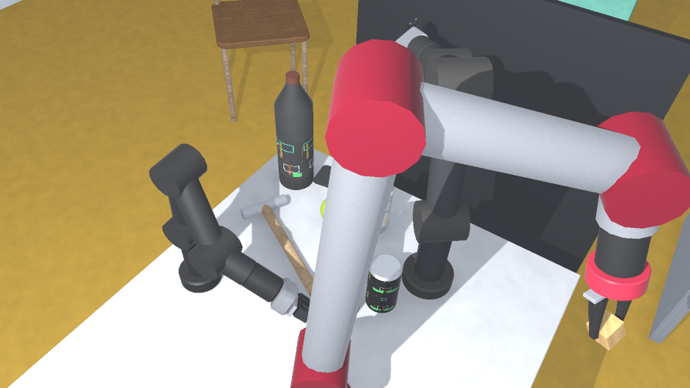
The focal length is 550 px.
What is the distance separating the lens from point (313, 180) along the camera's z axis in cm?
140.3

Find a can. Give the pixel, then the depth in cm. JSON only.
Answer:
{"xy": [383, 283], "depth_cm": 106.2}

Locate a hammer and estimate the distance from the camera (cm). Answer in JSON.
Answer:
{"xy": [280, 235], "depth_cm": 124.5}

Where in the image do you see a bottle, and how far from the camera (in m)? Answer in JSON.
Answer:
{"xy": [294, 134], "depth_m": 1.251}

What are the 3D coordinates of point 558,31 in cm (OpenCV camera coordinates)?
(48.9, -37.1, 126.0)

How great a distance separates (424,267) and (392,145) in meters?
0.69

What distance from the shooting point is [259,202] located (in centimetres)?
131.2

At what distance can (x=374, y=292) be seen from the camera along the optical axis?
1.09 m

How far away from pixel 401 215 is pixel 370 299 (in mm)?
280

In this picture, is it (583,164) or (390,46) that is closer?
(390,46)

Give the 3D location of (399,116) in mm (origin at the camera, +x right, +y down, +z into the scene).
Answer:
(45, -64, 458)

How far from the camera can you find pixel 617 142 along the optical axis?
0.56 m

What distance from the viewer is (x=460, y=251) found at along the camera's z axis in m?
1.26

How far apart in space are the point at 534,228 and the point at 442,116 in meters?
1.26

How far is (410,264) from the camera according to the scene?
3.899ft

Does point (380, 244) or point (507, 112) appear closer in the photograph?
point (507, 112)

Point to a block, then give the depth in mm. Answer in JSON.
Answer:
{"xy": [610, 330], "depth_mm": 723}

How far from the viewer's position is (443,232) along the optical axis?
103.0 centimetres

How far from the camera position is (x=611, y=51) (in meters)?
1.22

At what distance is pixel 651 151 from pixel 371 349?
67.9 centimetres

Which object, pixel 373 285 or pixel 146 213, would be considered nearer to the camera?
pixel 373 285
